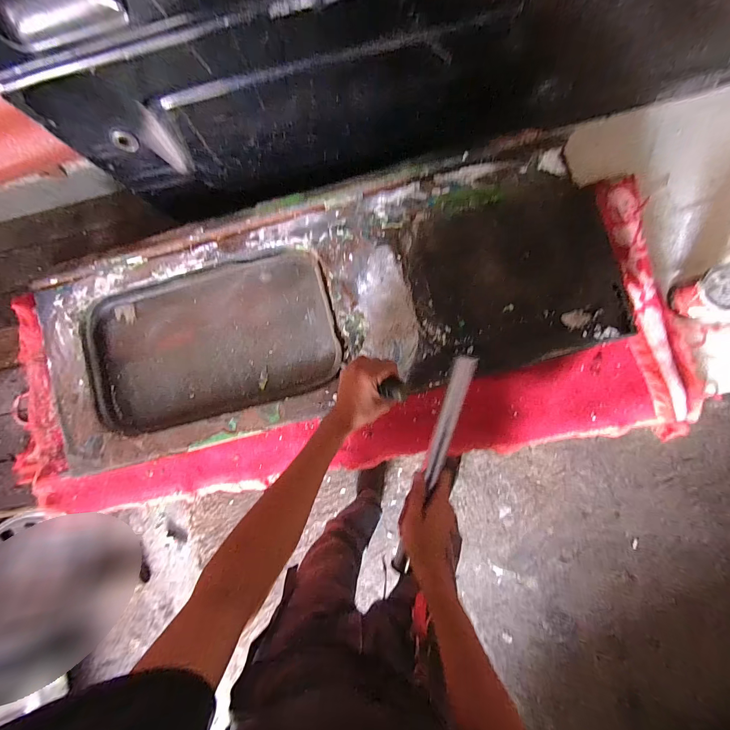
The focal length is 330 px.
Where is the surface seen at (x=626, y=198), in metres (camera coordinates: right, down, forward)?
(0.441, -0.281, 0.551)

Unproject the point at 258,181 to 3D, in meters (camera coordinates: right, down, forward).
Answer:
(-0.192, -0.331, 0.588)

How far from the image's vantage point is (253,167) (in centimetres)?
55.8

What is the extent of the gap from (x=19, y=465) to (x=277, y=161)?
0.77 m

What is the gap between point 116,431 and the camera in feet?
1.90

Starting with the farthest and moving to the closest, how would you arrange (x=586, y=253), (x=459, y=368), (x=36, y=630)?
(x=36, y=630)
(x=586, y=253)
(x=459, y=368)

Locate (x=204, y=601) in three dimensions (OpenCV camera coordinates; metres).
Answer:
(-0.160, 0.235, 0.324)

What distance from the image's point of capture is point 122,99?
1.340 ft

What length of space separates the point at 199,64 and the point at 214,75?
19 mm

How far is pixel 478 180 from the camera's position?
561 mm

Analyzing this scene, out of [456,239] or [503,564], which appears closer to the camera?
[456,239]

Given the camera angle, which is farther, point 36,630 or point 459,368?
point 36,630

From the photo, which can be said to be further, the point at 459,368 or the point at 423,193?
the point at 423,193

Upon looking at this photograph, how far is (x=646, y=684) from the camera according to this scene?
113.5cm

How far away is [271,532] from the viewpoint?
39.1 cm

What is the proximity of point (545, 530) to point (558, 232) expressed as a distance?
110.2 centimetres

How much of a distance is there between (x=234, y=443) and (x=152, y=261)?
363mm

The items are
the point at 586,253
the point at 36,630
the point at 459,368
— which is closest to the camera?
the point at 459,368

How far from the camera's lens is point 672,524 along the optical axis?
3.817ft

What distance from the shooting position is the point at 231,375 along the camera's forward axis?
588 millimetres

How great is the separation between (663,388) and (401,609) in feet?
1.93

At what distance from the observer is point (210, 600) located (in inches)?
12.88

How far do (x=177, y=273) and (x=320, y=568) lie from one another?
64.8 centimetres
